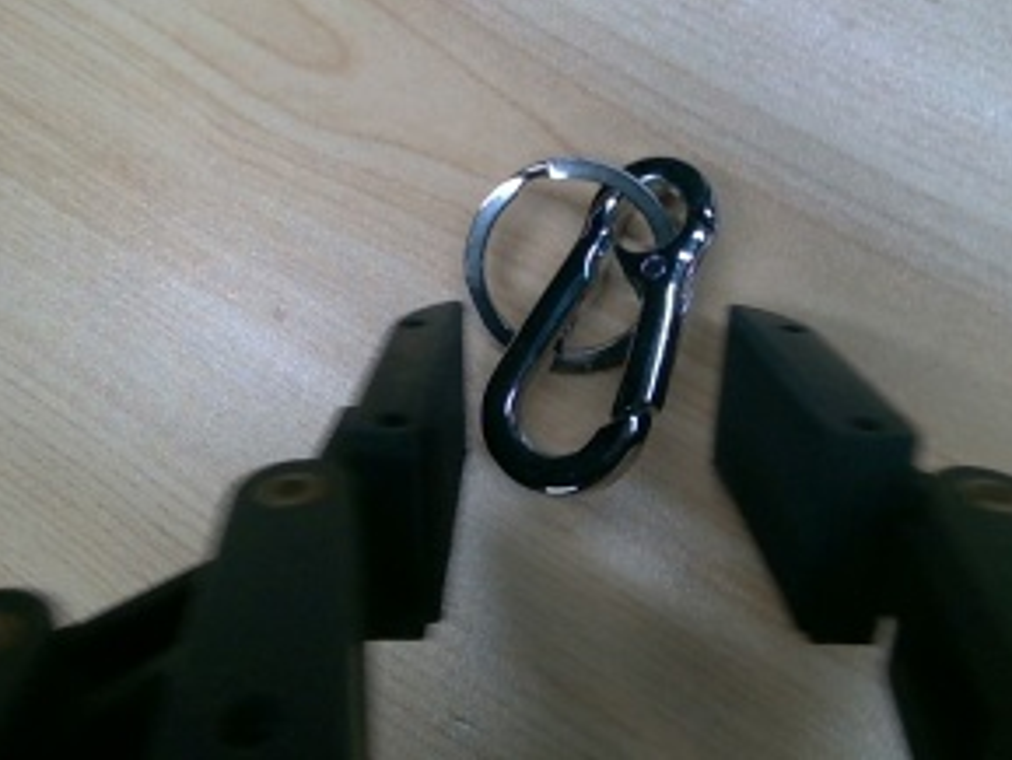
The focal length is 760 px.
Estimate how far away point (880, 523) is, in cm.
7.1
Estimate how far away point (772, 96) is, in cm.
10.7
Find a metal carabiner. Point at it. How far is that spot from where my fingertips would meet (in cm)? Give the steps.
Where the fingertips would meet: pixel (591, 383), depth ~ 11.2 cm
Metal carabiner: pixel (660, 267), depth ~ 9.7 cm
Forward = object depth - fingertip depth = 9.7 - 11.2 = -1.5 cm
Right of the fingertips ~ 0.8 cm
Down from the fingertips ~ -1.6 cm
Distance = sqrt(forward**2 + right**2 + down**2) = sqrt((-1.5)**2 + 0.8**2 + (-1.6)**2) = 2.3 cm
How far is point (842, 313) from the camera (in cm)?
10.6
